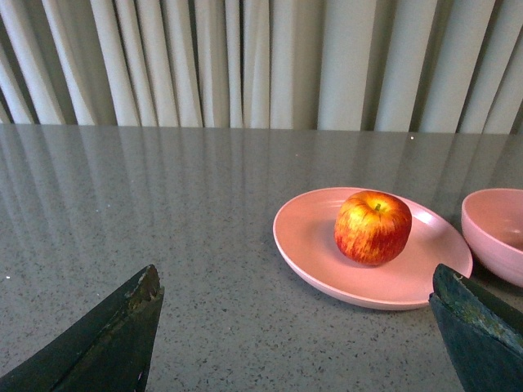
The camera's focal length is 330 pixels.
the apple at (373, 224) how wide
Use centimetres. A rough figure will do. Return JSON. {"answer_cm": 7}
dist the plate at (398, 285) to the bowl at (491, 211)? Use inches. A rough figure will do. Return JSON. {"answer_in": 6}
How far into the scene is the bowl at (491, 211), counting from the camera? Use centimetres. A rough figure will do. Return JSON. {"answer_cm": 36}
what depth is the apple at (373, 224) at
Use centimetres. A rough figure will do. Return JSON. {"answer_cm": 29}
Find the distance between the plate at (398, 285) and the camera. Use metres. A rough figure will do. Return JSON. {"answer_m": 0.30}
